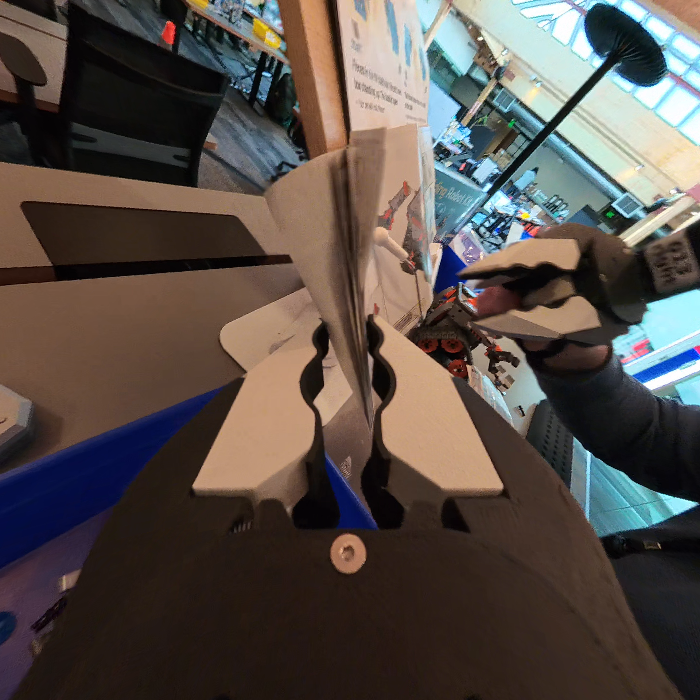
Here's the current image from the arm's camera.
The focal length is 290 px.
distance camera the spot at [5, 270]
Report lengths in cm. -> around 26.3 cm
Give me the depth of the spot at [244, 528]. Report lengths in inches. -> around 2.4 in
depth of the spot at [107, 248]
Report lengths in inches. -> around 12.9 in
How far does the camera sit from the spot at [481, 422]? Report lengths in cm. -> around 7.8 cm
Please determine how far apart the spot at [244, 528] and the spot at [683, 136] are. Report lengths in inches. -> around 298.1 in
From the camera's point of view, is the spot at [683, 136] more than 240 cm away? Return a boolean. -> true
